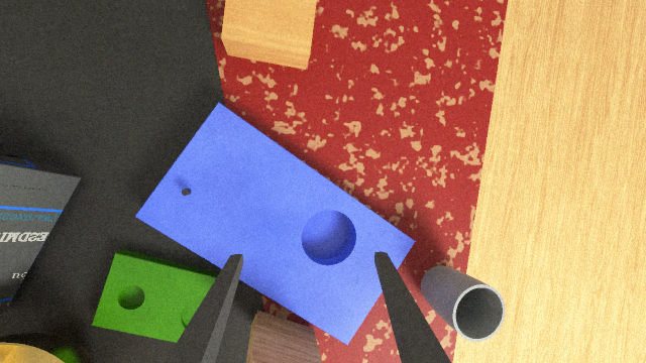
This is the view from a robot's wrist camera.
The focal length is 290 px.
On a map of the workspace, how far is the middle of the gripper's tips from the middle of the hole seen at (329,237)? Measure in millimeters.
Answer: 25
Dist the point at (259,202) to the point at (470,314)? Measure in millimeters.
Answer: 178
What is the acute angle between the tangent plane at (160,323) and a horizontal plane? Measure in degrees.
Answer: 0
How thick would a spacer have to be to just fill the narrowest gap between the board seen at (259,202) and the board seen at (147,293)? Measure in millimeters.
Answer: 5
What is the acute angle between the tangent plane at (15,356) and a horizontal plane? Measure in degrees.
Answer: 2
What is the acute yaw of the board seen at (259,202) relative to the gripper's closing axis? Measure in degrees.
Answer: 35
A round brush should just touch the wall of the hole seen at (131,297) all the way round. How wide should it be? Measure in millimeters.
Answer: 17
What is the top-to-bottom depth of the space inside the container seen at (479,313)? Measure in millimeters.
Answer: 43
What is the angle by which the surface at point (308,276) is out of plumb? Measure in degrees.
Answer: 90
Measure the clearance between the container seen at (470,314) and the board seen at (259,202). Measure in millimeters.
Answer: 31
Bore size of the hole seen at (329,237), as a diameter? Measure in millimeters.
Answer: 40
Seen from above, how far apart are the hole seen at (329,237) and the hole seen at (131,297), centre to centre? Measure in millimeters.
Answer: 138
